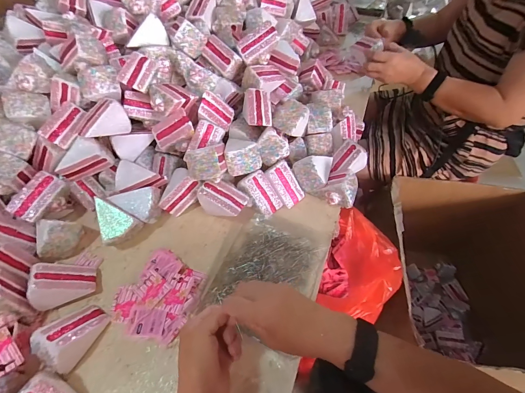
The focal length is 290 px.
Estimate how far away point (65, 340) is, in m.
0.392
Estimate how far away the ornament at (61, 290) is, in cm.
45.3
